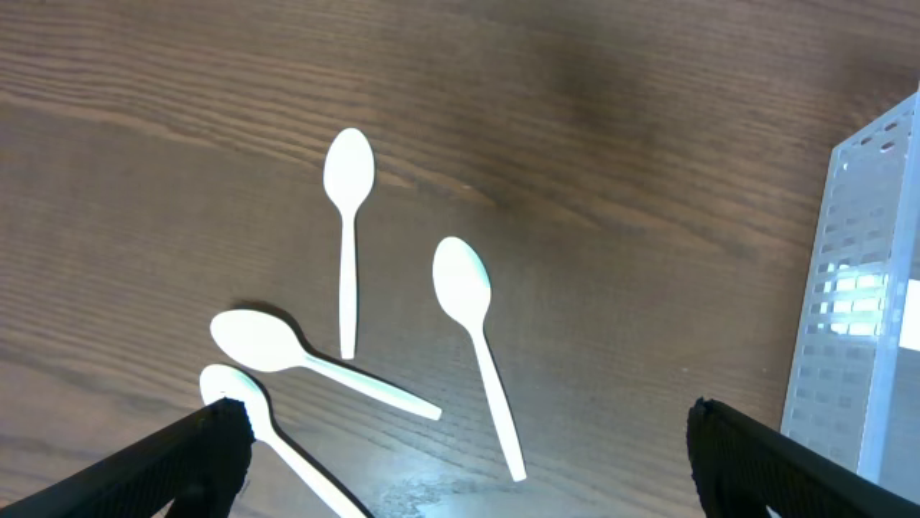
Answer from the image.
Question: Is the target, the white handle at pixel (496,397), left or right of where the fingers are?
Answer: Right!

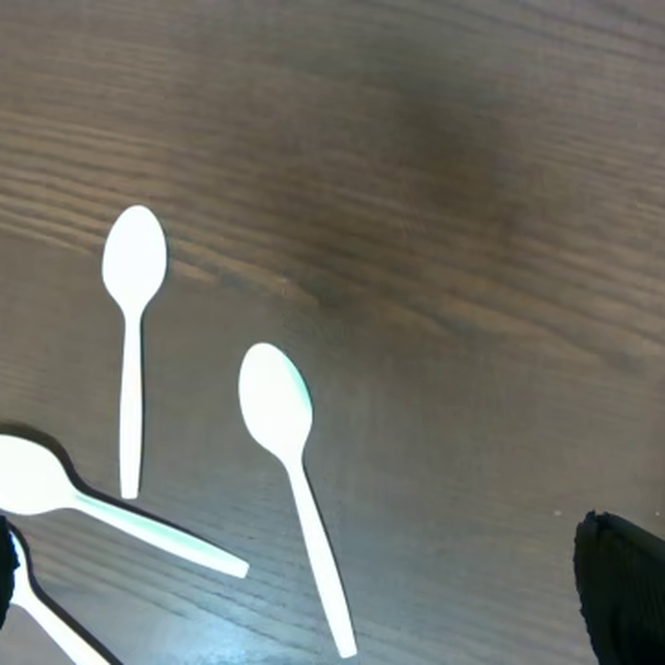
Question: Is the target, the white handle at pixel (154,532), left or right of where the fingers are?
Answer: Left!

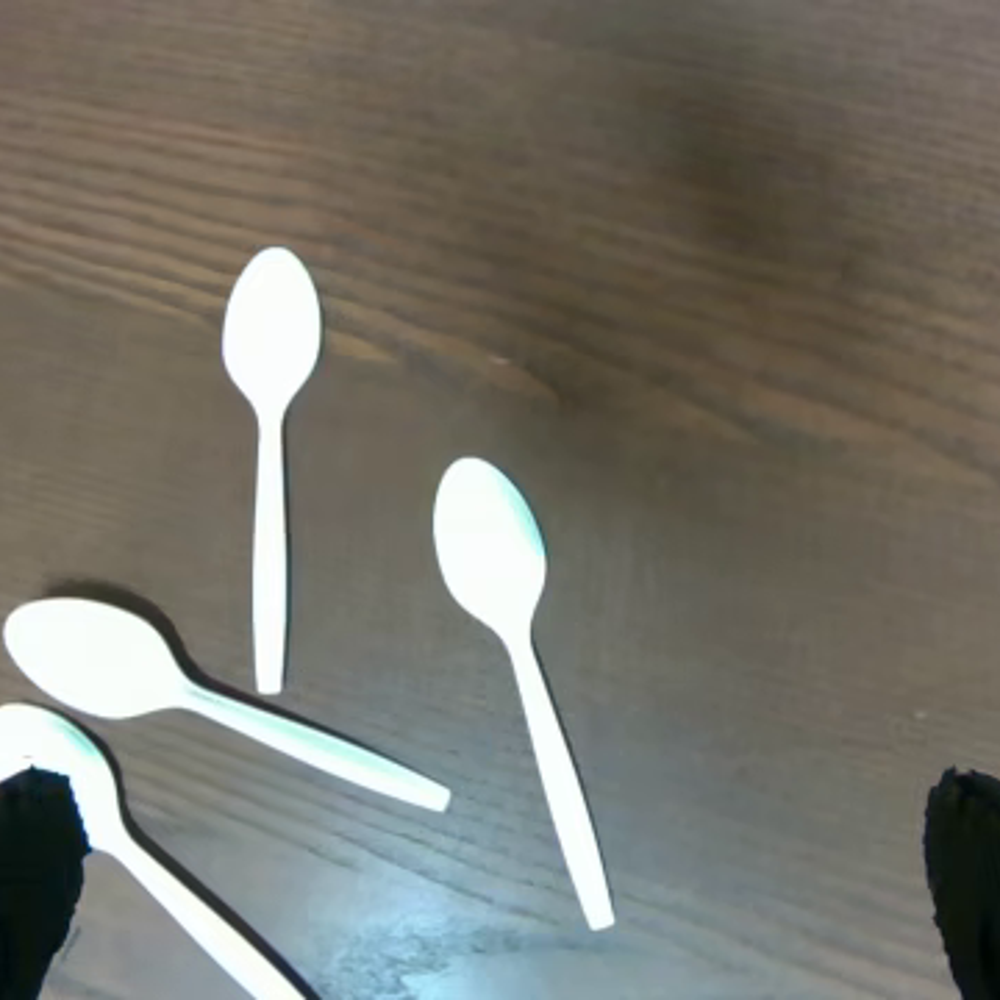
Question: Is the target, the white handle at pixel (556,768), left or right of where the fingers are?
Answer: Right!

